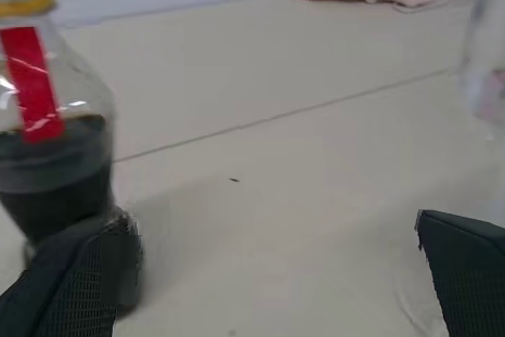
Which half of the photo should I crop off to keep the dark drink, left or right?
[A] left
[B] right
[B]

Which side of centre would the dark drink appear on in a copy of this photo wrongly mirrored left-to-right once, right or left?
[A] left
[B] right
[B]

